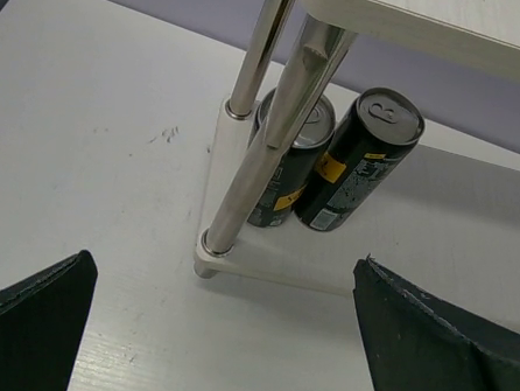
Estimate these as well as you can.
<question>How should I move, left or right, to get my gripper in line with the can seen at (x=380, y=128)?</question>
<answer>right</answer>
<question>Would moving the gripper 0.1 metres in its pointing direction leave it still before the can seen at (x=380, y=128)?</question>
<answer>Yep.</answer>
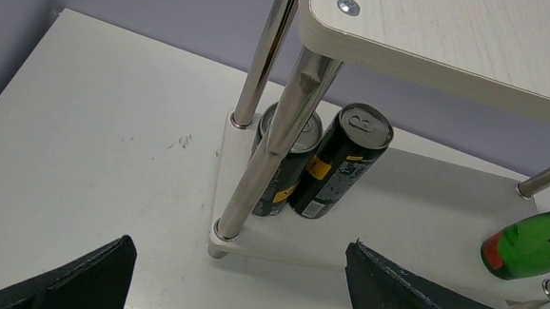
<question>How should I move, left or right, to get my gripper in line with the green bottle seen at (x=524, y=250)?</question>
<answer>right</answer>
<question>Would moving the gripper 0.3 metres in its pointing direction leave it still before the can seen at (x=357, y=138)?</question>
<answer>Nope.</answer>
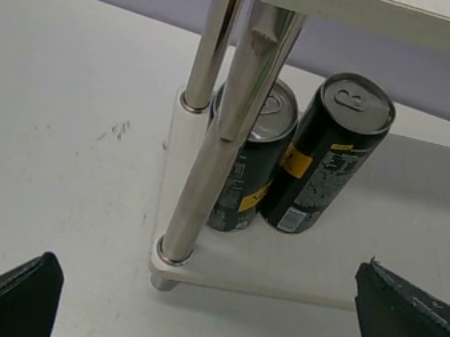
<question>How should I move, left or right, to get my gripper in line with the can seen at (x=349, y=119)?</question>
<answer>right</answer>
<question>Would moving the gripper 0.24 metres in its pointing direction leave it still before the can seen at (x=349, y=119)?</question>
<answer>Nope.</answer>
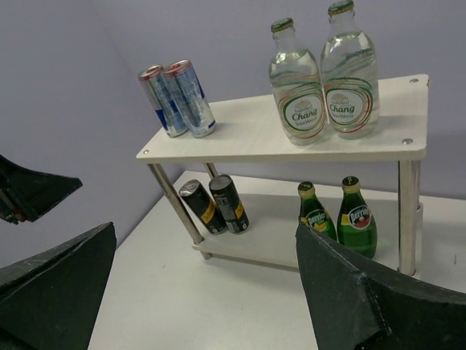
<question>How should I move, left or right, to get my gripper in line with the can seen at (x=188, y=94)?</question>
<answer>left</answer>
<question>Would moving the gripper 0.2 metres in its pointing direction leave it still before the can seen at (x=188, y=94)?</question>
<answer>Yep.</answer>
